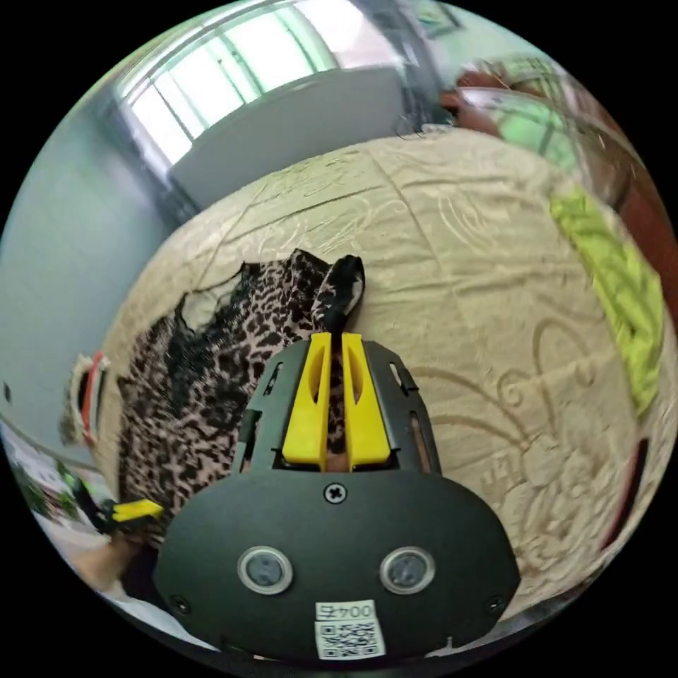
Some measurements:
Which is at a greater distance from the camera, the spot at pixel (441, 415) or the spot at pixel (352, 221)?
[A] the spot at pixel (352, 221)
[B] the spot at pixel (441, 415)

[A]

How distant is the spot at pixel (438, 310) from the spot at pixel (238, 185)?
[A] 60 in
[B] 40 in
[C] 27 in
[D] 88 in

[D]

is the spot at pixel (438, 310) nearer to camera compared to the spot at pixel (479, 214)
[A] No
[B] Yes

[B]

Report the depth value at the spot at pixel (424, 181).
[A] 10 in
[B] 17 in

[B]

